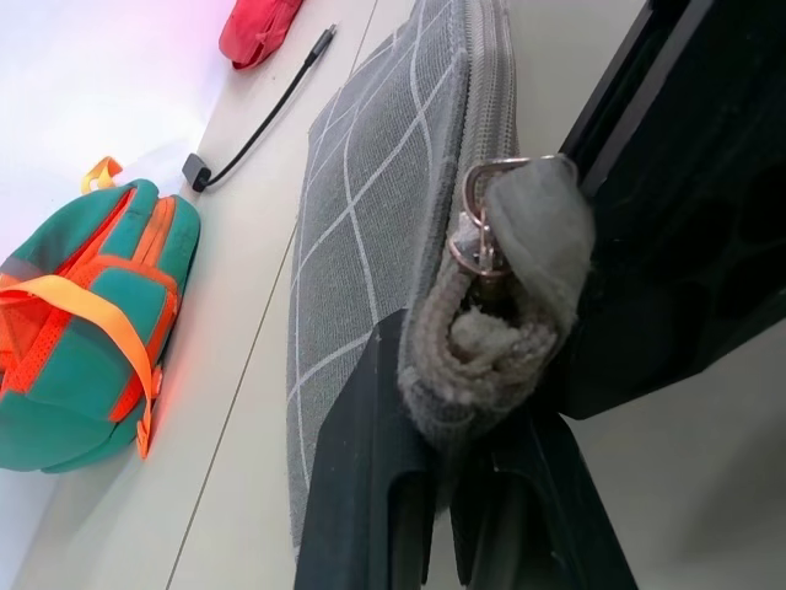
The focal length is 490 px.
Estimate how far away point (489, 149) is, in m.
0.091
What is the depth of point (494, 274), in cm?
6.1
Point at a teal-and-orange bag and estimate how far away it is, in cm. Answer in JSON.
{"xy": [91, 289], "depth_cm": 30.3}
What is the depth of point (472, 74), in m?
0.106
